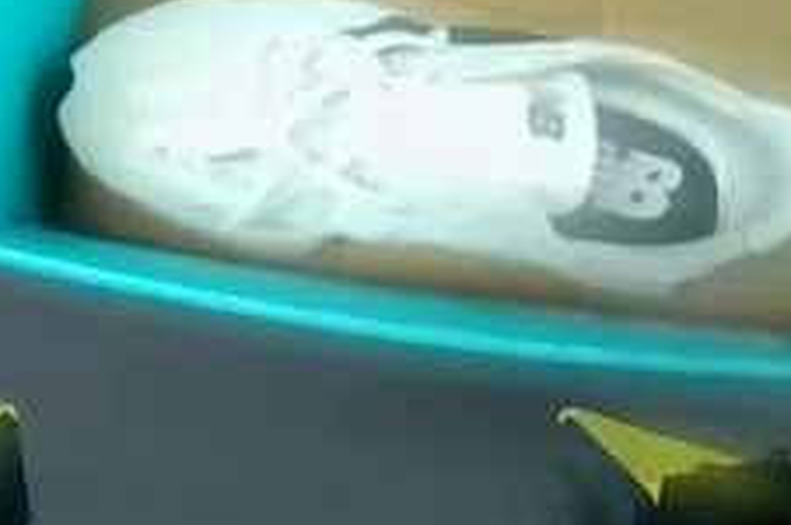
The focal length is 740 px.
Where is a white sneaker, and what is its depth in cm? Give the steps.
Pixel: (278, 120)
Edge pixels: (434, 243), (456, 30)
Size in pixels = sqrt((456 - 434)^2 + (243 - 30)^2) = 214 px
Real size ≈ 7.2 cm
Depth = focal length * real size / size in pixels = 740 * 7.2 / 214 = 24.9 cm
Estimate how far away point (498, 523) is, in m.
0.311
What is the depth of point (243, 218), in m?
0.261
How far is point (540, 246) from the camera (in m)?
0.229
